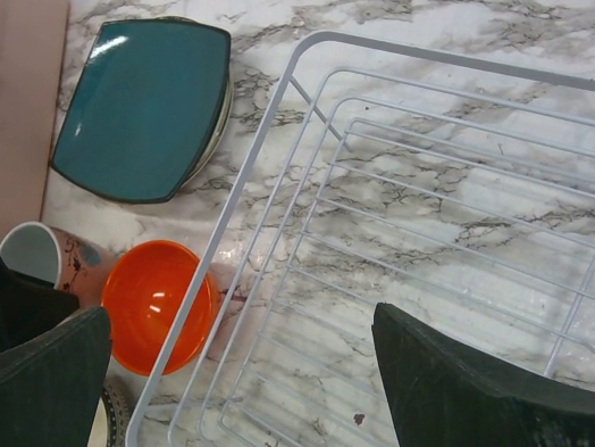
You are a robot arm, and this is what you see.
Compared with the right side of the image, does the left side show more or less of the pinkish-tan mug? more
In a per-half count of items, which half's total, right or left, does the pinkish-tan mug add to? left
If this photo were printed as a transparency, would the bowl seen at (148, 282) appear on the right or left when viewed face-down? right
